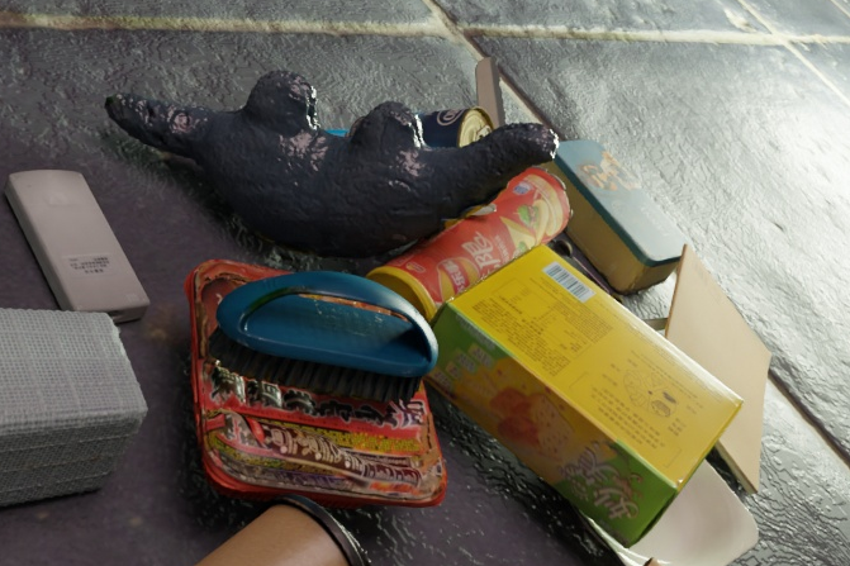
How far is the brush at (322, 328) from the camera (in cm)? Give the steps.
Edge pixels: (216, 312), (438, 356)
Physical span across the line of sight ≈ 13.8 cm
Span in pixels = √((438 − 216)² + (356 − 312)²) = 226 px
Focal length ≈ 1160 px
Distance = focal length × physical span / span in pixels = 1160 × 13.8 / 226 = 70.8 cm
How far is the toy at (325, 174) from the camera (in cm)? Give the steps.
Edge pixels: (103, 105), (502, 191)
Physical span across the line of sight ≈ 31.5 cm
Span in pixels = √((502 − 103)² + (191 − 105)²) = 408 px
Distance = focal length × physical span / span in pixels = 1160 × 31.5 / 408 = 89.6 cm
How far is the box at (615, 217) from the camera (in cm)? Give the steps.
Edge pixels: (557, 149), (672, 272)
Physical span across the line of sight ≈ 16.9 cm
Span in pixels = √((672 − 557)² + (272 − 149)²) = 168 px
Distance = focal length × physical span / span in pixels = 1160 × 16.9 / 168 = 116.7 cm
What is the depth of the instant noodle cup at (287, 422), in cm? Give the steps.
Edge pixels: (192, 392), (427, 394)
Physical span across the line of sight ≈ 15.4 cm
Span in pixels = √((427 − 192)² + (394 − 392)²) = 235 px
Distance = focal length × physical span / span in pixels = 1160 × 15.4 / 235 = 76.0 cm
